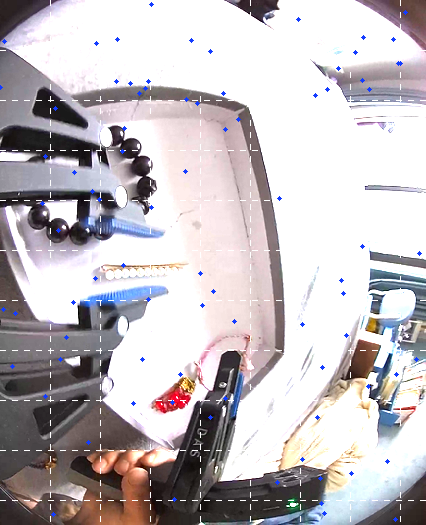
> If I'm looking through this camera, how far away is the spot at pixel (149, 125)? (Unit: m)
Estimated at 0.122 m.
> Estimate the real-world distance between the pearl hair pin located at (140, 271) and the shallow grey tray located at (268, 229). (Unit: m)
The distance is about 0.122 m.
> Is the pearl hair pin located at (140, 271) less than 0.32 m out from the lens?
yes
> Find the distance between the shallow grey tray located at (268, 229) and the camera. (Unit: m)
0.186 m or so.
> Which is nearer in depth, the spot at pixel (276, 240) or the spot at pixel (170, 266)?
The spot at pixel (170, 266), by the look of it.
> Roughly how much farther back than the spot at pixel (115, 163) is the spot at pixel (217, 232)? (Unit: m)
The gap is 0.068 m.
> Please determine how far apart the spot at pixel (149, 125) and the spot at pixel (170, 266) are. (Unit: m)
About 0.112 m, straight-line.
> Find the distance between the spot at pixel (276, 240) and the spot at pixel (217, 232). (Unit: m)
Looks like 0.057 m.
